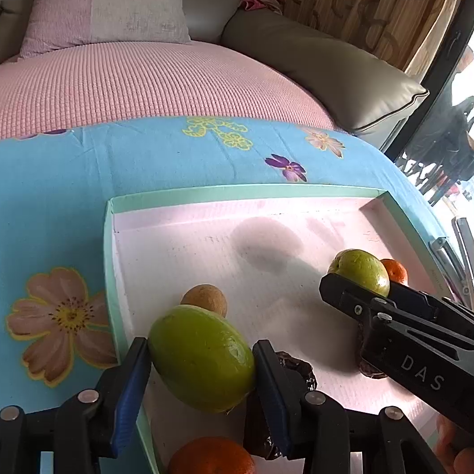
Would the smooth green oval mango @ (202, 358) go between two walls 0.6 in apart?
No
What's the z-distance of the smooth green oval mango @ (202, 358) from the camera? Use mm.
98
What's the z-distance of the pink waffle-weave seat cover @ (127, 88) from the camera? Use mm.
307
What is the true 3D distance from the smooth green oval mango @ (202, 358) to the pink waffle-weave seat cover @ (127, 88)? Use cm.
36.9
